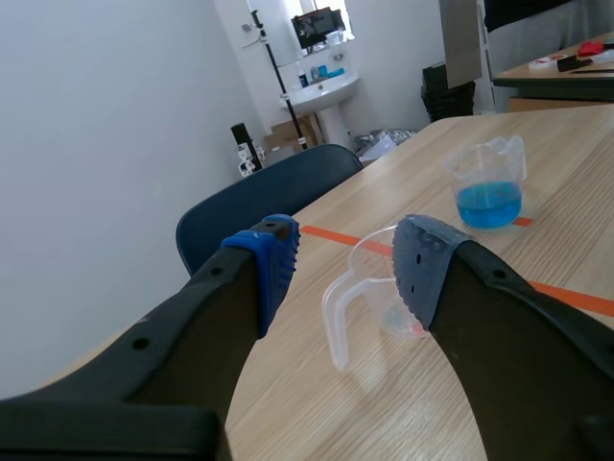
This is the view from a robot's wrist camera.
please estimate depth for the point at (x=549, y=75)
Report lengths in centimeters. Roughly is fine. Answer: It's 118 cm away.
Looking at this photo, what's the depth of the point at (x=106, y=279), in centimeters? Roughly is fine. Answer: 168 cm or so.
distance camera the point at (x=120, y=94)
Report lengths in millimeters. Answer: Approximately 1733 mm.
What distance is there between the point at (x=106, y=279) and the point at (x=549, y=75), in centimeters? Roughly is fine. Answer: About 187 cm.
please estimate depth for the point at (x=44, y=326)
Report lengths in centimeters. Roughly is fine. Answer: Looks like 150 cm.
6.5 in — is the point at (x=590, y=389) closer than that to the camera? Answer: Yes
